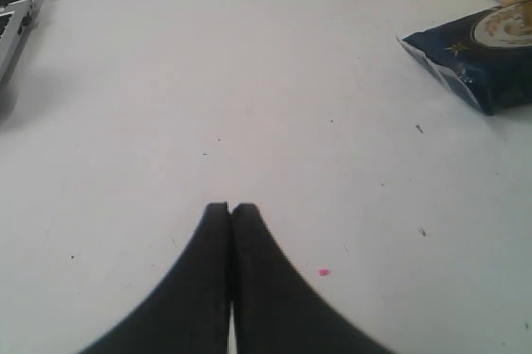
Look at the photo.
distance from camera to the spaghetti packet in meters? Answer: 0.297
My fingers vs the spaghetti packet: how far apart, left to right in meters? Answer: 0.158 right
